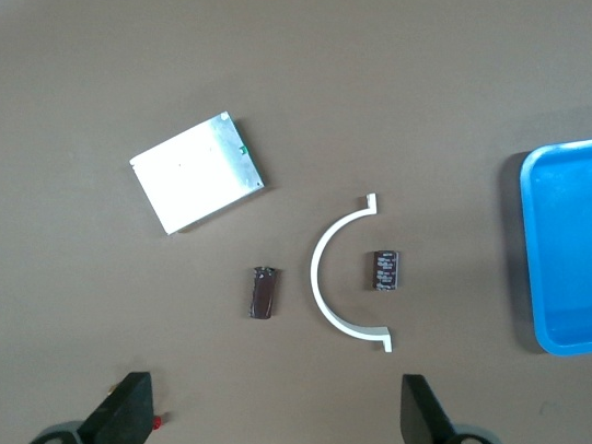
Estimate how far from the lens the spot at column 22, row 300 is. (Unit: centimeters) The camera is 55 cm from the spot at column 22, row 300.
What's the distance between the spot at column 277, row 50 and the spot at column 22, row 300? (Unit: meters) Around 0.46 m, point to point.
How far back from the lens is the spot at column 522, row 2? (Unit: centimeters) It's 53 cm away.
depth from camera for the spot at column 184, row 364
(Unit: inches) It's roughly 22 in from the lens.
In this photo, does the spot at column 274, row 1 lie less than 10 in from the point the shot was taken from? no
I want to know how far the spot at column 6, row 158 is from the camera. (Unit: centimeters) Estimated at 55 cm.
